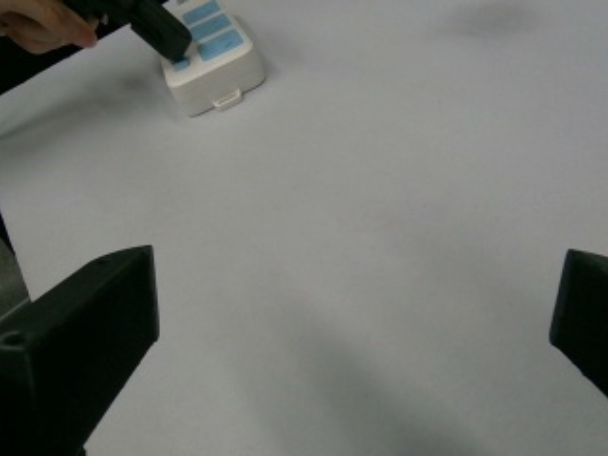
The point at 268,160 and the strip seen at 215,57 are 10.2 centimetres apart.
The distance from the camera to the strip seen at 215,57 comes out to 30.0 centimetres.
From the look of it, the point at 382,320 is 17.0 centimetres from the camera.
Out of the point at 130,162 and the point at 268,160, the one further from the camera is the point at 130,162.
